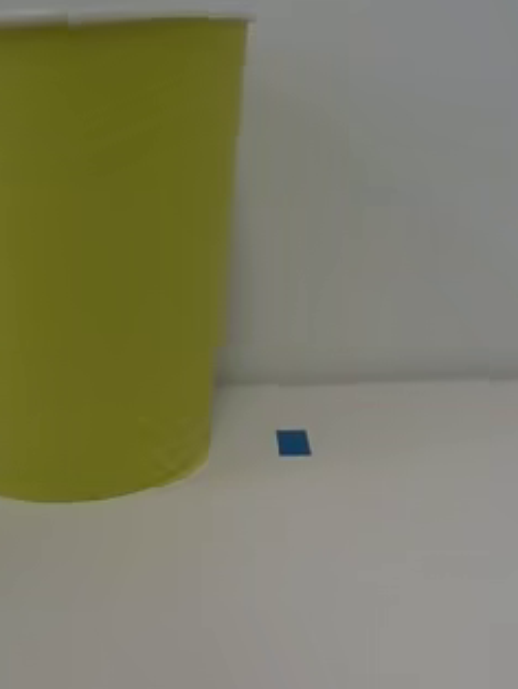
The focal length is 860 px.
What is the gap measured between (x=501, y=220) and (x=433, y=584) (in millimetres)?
311

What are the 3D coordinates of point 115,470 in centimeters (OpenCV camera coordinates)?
(-7.6, 6.6, 44.7)

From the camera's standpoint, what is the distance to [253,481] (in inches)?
18.60

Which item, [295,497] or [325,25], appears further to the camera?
[325,25]

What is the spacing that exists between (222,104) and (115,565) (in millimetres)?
221

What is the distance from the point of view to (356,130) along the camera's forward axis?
0.585 m

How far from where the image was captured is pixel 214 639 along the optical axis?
13.14 inches

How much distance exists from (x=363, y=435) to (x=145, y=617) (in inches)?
9.07

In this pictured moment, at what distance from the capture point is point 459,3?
569mm

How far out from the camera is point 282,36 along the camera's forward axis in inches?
22.14

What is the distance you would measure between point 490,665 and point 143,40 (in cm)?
28.8

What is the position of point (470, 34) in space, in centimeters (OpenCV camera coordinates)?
(12.7, -18.5, 57.5)

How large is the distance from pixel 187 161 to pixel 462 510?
0.221 m

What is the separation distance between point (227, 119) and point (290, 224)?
0.555 feet

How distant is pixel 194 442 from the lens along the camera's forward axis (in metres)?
0.486

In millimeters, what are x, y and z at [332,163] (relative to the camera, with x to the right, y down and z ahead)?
(46, -114, 590)

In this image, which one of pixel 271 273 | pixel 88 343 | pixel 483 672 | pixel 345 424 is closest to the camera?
pixel 483 672

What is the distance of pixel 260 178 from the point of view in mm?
587

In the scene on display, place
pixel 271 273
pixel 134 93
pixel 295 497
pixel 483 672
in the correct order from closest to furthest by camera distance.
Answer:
pixel 483 672
pixel 134 93
pixel 295 497
pixel 271 273

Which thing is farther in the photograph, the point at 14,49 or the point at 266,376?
the point at 266,376

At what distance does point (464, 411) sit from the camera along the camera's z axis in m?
0.581

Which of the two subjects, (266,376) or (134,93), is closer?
(134,93)

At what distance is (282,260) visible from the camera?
1.985 feet
